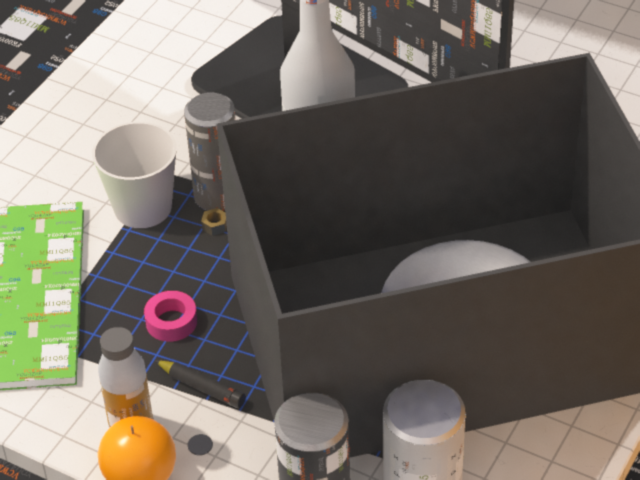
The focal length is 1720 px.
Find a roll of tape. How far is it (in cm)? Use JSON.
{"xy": [172, 327], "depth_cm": 174.6}
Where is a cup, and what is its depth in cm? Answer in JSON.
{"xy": [137, 159], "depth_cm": 188.9}
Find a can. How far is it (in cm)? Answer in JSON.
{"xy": [423, 432], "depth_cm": 153.1}
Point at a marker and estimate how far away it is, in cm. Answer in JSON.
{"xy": [203, 383], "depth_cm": 170.0}
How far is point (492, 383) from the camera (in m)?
1.62
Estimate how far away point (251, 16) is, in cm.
212.2
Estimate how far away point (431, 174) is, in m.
1.77
